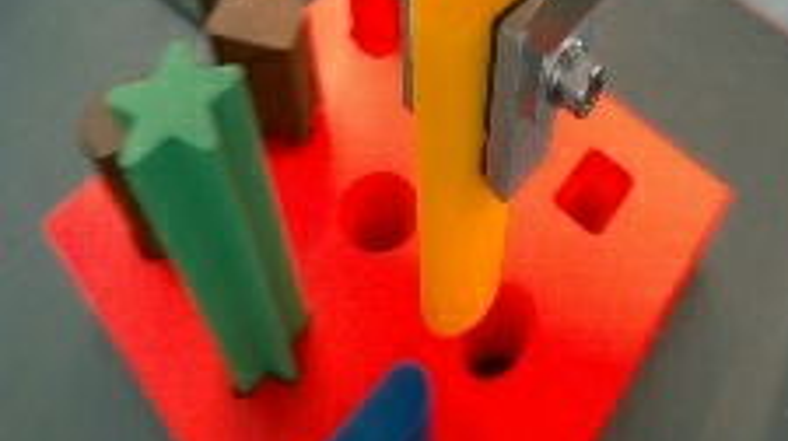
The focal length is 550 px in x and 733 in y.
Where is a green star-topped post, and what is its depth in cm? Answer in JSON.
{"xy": [190, 155], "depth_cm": 13.8}
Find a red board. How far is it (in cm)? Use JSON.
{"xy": [604, 239], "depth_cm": 24.8}
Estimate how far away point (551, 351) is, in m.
0.22
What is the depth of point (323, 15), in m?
0.32
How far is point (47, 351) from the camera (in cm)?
27.5
